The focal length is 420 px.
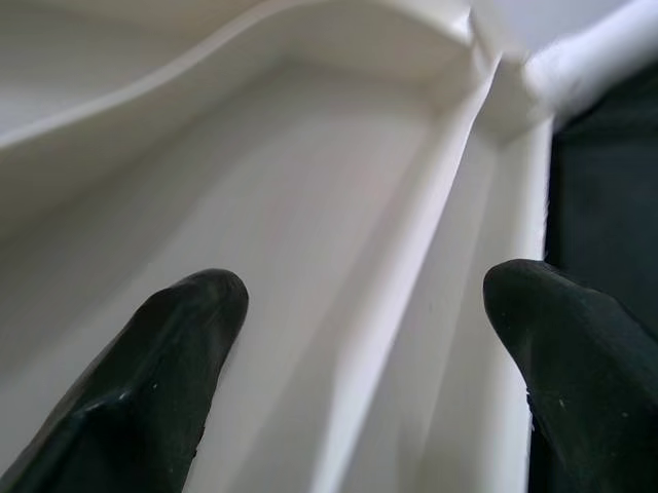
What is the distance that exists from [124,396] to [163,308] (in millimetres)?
18

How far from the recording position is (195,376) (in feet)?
0.254

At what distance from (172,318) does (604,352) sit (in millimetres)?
67

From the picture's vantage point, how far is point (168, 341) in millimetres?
62

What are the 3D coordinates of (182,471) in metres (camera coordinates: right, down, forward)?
(-0.026, 0.040, 0.073)

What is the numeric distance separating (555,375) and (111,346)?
7.1 centimetres

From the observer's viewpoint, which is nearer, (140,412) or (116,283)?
(140,412)

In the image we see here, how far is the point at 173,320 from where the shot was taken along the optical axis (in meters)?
0.066

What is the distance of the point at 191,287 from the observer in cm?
7.7

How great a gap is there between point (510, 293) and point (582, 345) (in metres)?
0.023

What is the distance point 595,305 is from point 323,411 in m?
0.057

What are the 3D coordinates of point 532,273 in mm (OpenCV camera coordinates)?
(41, 6, 83)

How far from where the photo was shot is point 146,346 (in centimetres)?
6.1

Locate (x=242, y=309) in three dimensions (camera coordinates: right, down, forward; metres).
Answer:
(-0.019, 0.015, 0.091)

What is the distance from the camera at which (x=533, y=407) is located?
75 mm

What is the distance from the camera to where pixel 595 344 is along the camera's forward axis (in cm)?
6.5

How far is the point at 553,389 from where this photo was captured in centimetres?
6.8

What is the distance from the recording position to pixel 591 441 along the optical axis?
0.061 meters

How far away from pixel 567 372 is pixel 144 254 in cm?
9.1
